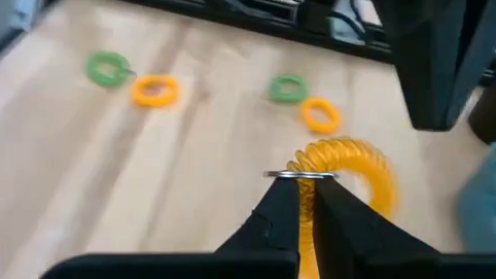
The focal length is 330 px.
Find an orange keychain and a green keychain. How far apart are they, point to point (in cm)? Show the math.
Orange keychain: at (167, 81), depth ≈ 39.7 cm
Green keychain: at (281, 96), depth ≈ 42.3 cm
Offset across the image ≈ 13.8 cm
Depth offset = 42.3 - 39.7 = 2.6 cm
Total distance = √(offset across the image² + depth offset²) = √(13.8² + 2.6²) = 14.0 cm
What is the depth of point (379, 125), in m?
0.428
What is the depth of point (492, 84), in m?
0.415
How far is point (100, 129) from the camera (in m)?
0.344
